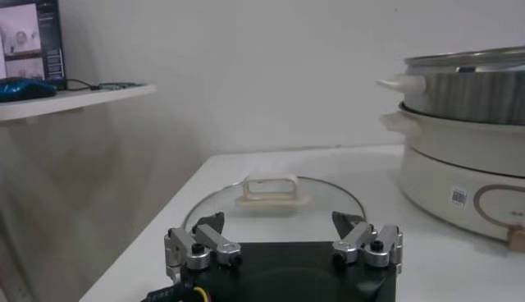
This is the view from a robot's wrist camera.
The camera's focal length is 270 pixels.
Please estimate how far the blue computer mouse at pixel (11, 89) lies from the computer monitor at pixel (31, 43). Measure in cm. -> 37.8 centimeters
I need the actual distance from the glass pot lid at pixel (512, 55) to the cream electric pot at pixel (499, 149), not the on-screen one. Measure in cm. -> 9.7 centimeters
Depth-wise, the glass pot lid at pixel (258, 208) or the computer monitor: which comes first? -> the glass pot lid
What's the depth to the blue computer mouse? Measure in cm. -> 44.4 centimeters
